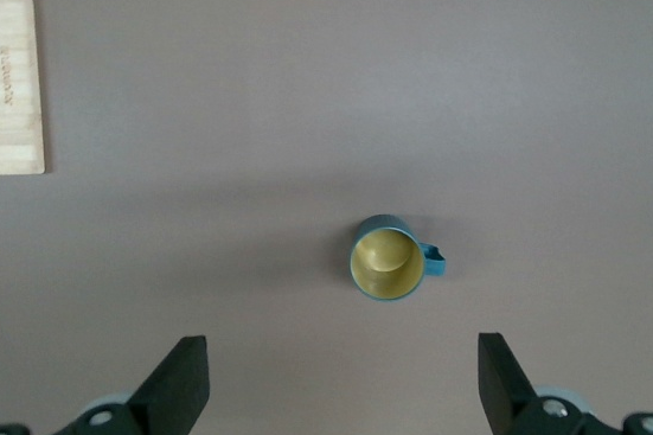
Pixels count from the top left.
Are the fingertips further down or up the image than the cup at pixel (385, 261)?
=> down
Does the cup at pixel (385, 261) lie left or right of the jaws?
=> right
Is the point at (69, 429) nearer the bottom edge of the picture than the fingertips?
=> yes
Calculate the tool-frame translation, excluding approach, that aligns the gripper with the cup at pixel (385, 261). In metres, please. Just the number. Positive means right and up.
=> [0.030, -0.101]
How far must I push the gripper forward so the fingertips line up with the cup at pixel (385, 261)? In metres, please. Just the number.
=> 0.414
